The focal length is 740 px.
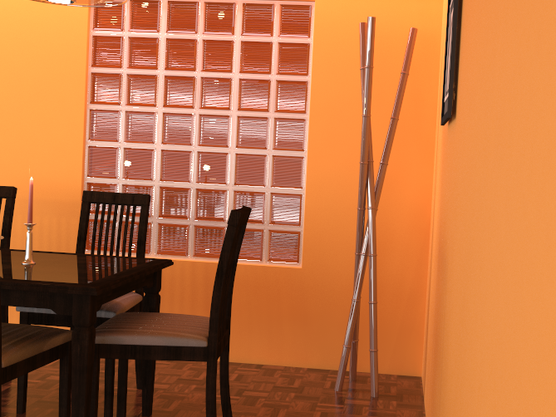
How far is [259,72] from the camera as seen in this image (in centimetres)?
346

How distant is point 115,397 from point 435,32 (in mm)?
2083

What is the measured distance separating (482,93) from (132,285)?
1493 millimetres

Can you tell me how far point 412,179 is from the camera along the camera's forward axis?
3357mm

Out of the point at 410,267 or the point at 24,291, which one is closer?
the point at 24,291

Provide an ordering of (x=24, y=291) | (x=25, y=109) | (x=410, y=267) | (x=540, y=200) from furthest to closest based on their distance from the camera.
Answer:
(x=25, y=109) → (x=410, y=267) → (x=24, y=291) → (x=540, y=200)

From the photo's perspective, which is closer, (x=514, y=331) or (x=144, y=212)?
(x=514, y=331)

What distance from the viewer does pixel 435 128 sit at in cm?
333

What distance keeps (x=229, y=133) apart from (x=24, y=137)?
101 centimetres

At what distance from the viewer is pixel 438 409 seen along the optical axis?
2.14m

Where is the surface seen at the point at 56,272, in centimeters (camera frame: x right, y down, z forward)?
(-69, 20, 234)

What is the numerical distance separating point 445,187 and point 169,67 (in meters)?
1.69

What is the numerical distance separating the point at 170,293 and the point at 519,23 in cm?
281

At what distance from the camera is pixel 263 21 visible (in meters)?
3.45

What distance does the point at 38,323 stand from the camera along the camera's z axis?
2.72 metres

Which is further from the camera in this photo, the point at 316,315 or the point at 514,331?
the point at 316,315

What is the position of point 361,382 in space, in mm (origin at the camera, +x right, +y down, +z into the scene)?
(374, 775, 3272)

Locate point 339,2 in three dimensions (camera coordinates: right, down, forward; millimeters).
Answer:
(284, -951, 3373)

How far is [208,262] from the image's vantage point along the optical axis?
11.6ft

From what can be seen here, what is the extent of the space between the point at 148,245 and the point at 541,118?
2972 mm

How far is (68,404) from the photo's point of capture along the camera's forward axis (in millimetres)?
2339

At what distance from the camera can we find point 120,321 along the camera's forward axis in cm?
243

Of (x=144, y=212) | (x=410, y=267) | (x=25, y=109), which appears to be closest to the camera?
(x=144, y=212)
